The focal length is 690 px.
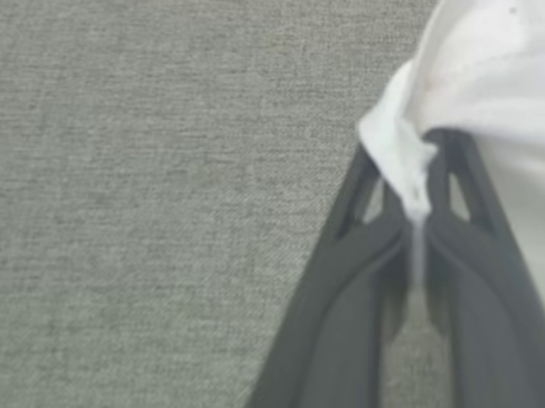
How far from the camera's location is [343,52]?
7.97 inches

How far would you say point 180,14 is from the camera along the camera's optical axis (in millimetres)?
217

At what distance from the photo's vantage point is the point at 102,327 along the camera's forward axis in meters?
0.174

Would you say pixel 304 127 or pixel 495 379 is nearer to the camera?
pixel 495 379

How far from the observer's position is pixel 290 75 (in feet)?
0.658

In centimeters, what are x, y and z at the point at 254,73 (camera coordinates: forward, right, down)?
(20.3, -0.5, -3.8)

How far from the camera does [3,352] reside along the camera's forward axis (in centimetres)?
17.5

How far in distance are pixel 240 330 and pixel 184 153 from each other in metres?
0.051

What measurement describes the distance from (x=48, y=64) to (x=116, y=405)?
0.100 m

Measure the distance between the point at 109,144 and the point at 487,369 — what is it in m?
0.148

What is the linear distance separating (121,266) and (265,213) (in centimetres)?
3.5

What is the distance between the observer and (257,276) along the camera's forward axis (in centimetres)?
17.4

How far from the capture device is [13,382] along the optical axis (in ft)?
0.563

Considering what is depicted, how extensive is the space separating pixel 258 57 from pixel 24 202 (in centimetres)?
7.1

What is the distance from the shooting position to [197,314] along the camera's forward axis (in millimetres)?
172

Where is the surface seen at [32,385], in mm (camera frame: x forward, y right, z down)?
(171, -50, 38)

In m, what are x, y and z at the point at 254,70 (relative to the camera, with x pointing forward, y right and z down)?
(0.203, -0.005, -0.039)

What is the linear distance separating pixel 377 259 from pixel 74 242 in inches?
4.77

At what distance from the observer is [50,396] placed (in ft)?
0.555
